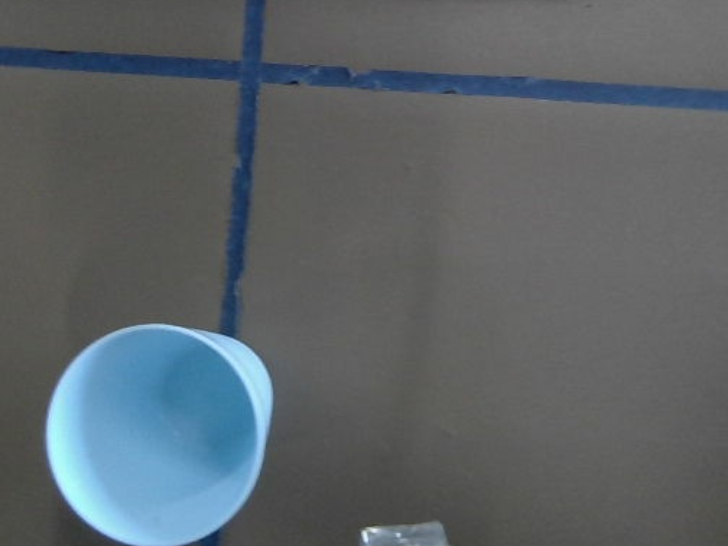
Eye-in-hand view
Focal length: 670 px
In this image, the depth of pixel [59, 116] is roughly 32.0 centimeters.
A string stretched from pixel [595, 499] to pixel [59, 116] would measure 31.1 centimeters.
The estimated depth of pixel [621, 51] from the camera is 31.4 centimeters.
